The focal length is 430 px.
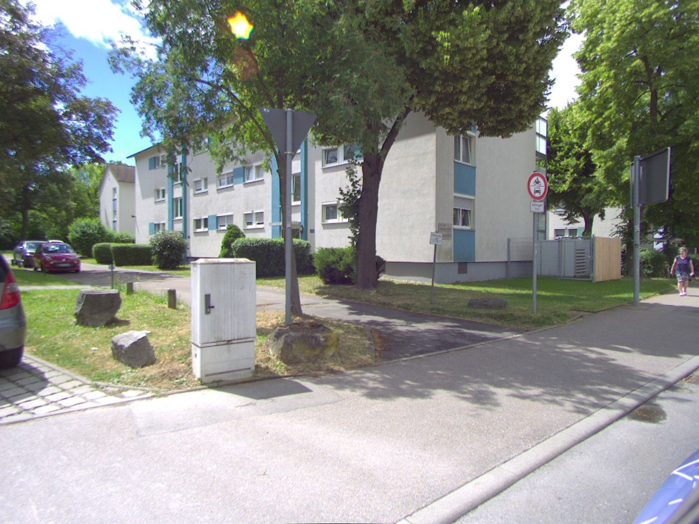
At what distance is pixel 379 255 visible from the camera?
16.0 metres

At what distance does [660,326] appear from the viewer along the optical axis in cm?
893

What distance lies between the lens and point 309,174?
71.2 ft

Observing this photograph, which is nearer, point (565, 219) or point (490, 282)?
point (490, 282)

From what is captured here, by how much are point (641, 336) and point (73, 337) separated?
30.7 ft

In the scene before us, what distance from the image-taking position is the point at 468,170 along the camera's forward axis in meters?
18.1

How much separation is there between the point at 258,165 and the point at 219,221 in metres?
5.26

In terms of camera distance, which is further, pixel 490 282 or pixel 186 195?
pixel 186 195

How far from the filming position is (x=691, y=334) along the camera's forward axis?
822cm

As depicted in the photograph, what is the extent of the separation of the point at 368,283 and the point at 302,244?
713 cm

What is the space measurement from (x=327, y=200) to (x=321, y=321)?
13.7m

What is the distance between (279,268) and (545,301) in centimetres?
1089

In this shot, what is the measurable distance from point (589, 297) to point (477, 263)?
6267 millimetres

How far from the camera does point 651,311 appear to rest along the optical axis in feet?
34.9

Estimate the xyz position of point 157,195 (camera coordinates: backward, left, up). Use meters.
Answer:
(-35.64, 16.03, 5.30)

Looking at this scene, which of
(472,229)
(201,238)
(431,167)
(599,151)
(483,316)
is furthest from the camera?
(201,238)

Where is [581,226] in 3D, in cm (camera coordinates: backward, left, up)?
(-4191, -2207, 330)

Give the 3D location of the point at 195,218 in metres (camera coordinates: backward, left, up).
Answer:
(-30.54, 10.94, 3.01)

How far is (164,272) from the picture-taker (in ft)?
70.1

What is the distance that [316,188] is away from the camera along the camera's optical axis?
839 inches

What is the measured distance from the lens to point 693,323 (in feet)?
30.5

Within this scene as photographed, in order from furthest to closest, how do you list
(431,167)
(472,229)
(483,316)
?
(472,229), (431,167), (483,316)

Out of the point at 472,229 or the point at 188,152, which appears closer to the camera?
the point at 188,152
